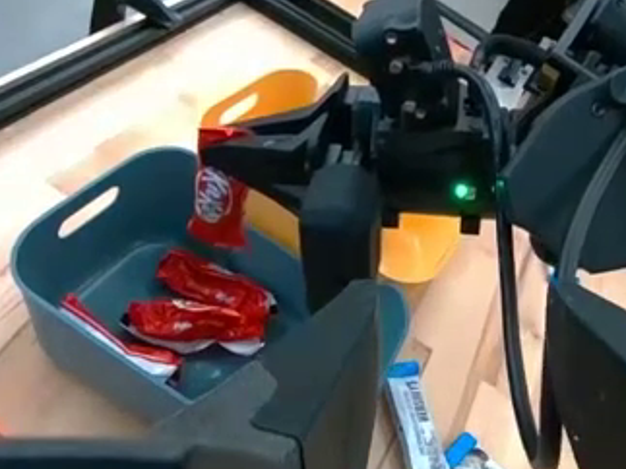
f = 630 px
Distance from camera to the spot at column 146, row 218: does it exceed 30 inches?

Nope.

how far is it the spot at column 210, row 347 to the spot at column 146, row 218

3.9 inches

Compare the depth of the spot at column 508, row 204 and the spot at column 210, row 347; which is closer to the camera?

The spot at column 508, row 204, I think.

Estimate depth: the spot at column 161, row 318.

That's 16.1 inches.

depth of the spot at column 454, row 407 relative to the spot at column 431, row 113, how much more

By about 7.1 inches.

